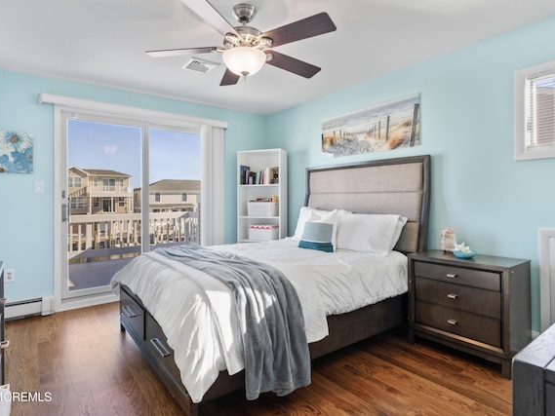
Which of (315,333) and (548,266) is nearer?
(315,333)

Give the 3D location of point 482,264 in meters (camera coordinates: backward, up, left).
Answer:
(-2.31, -0.39, -1.41)

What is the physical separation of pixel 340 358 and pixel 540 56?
2648mm

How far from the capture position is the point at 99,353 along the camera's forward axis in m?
2.45

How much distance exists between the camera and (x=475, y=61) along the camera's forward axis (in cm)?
276

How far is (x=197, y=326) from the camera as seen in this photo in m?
1.59

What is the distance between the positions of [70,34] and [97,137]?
4.68ft

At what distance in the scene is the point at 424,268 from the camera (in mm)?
2605

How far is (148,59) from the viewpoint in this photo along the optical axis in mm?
2946

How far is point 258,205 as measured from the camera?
14.8 feet

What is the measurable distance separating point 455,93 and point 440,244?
52.4 inches

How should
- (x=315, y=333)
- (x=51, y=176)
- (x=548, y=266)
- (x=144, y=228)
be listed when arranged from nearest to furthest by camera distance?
(x=315, y=333) < (x=548, y=266) < (x=51, y=176) < (x=144, y=228)

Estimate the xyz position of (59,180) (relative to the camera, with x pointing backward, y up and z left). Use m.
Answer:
(-3.34, 0.29, 2.29)

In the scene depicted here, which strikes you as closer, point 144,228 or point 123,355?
point 123,355

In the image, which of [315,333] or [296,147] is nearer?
[315,333]

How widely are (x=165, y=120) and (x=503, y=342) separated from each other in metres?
3.91

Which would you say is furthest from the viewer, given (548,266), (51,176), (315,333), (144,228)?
(144,228)

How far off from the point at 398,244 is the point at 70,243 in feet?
11.4

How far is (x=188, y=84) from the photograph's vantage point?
357cm

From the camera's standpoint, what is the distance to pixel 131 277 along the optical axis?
249 centimetres

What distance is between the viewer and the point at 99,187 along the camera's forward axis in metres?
3.72

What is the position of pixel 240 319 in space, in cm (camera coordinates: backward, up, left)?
(-168, -57, 19)

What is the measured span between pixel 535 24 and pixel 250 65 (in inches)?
84.1
